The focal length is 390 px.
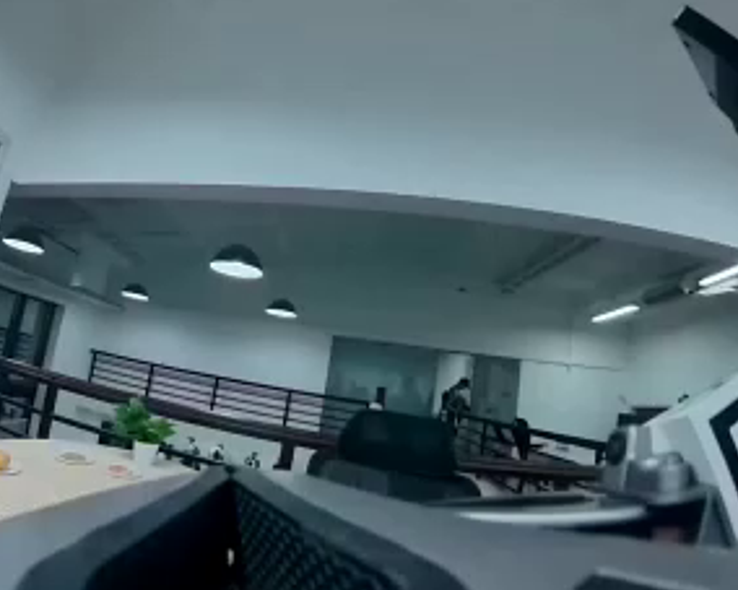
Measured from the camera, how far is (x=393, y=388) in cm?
794.3

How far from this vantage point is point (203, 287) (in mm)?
7388

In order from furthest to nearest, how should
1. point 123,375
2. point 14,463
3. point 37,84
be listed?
point 123,375
point 37,84
point 14,463

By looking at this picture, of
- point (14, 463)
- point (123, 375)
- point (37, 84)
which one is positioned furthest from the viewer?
point (123, 375)

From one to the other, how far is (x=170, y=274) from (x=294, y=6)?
647.9 cm

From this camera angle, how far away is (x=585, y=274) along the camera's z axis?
21.538 ft

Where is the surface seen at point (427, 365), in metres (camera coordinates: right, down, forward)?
(1.173, 1.374, 8.048)

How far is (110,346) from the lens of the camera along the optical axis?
719.0cm

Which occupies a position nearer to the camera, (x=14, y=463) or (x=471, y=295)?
(x=14, y=463)

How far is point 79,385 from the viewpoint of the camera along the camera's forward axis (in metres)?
1.666

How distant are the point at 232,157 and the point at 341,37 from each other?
3.342ft

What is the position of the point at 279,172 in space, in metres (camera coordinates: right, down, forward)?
(-0.433, -0.630, 1.920)

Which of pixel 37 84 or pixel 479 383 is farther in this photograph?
pixel 479 383

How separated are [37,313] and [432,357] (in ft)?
26.322

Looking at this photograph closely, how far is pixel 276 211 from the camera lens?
5.412m

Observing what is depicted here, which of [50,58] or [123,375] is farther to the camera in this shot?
[123,375]

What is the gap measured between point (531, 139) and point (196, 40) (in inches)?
82.67

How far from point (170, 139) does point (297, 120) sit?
2.453 ft

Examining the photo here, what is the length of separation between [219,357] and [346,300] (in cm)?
279.9

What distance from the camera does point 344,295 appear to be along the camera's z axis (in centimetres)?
772.1

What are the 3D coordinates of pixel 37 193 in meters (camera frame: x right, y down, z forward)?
(-2.189, -0.708, 1.948)

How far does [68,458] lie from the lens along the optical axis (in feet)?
3.612

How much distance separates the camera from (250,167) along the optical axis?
1.916 metres
